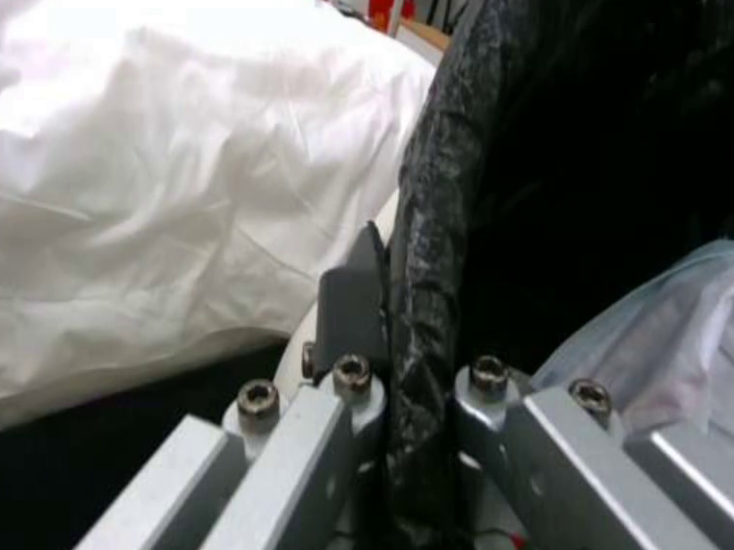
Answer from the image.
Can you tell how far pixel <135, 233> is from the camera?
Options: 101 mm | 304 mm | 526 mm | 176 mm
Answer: 304 mm
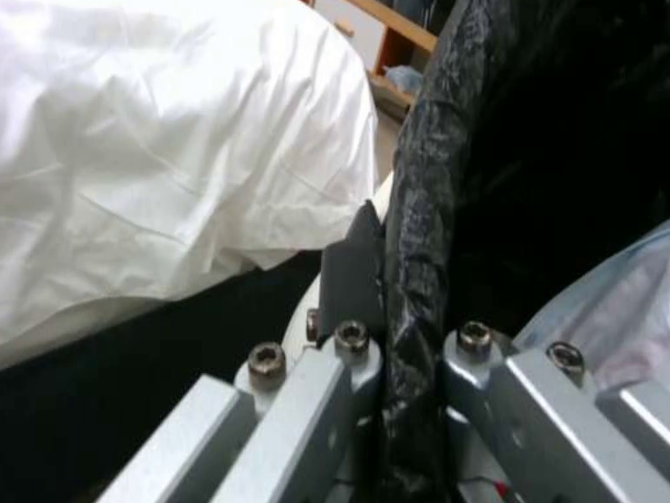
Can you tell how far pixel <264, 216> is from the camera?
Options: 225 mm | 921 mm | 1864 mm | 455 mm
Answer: 455 mm
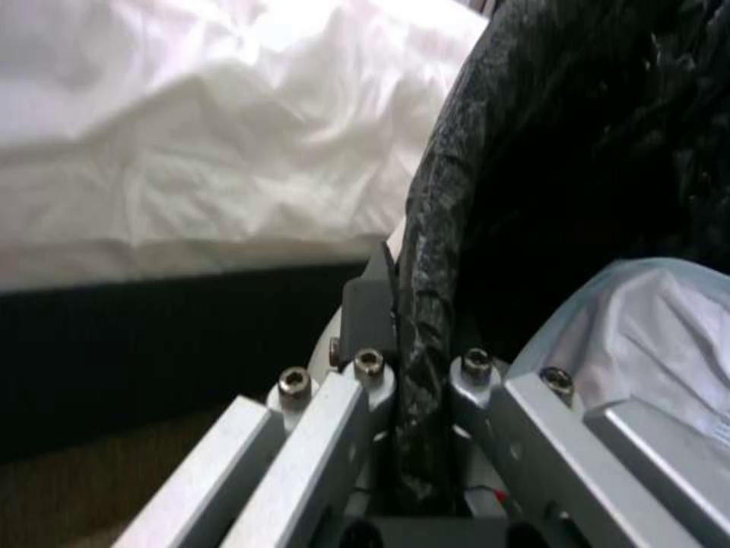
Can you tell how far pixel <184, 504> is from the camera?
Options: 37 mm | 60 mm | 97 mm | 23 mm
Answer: 60 mm
